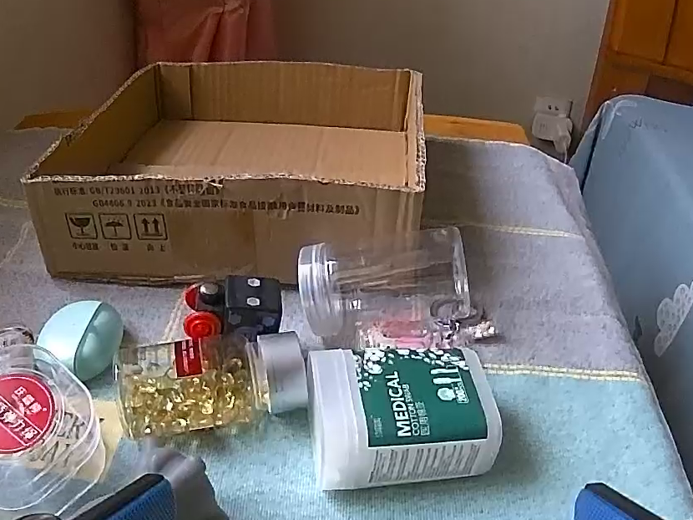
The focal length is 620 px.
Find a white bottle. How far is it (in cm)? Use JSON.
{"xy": [391, 414], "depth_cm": 27.0}
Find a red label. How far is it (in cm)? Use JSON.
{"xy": [11, 410], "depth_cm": 24.7}
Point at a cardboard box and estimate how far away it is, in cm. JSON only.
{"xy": [164, 160], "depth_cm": 48.4}
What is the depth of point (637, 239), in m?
0.93
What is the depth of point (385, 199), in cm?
34.5
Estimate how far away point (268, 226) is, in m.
0.36
